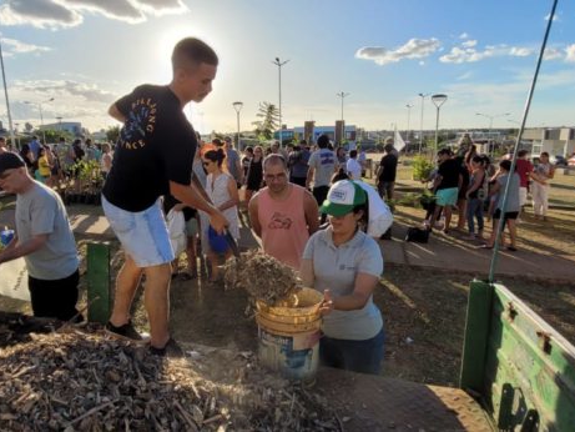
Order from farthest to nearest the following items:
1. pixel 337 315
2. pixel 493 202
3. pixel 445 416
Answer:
pixel 493 202 > pixel 337 315 > pixel 445 416

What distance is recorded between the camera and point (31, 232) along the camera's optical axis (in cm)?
307

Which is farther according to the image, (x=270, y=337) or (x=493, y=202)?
(x=493, y=202)

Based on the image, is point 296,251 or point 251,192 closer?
point 296,251

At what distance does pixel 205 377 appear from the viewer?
1.91 metres

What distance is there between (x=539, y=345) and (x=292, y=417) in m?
1.06

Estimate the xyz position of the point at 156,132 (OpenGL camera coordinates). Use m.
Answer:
(-0.73, 0.46, -2.23)

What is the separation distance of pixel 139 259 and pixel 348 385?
1.34 metres

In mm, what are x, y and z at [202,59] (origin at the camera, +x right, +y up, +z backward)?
(-482, 877, -2290)

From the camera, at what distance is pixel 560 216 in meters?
12.6

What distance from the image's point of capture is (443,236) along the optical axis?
9.46 m

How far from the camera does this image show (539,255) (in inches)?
326

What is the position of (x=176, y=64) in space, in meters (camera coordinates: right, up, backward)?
(-0.64, 0.86, -2.31)

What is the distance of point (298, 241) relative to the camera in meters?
3.83

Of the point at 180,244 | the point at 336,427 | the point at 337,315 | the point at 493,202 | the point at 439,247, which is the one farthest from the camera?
the point at 493,202

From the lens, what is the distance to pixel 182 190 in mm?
2196

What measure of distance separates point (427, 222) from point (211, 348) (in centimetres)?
738

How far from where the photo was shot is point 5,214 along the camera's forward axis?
10014mm

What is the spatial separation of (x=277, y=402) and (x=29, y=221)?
249 centimetres

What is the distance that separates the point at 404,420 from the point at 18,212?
307cm

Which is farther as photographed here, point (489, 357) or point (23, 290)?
point (23, 290)

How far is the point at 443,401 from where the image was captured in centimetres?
221

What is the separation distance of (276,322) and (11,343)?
1718mm
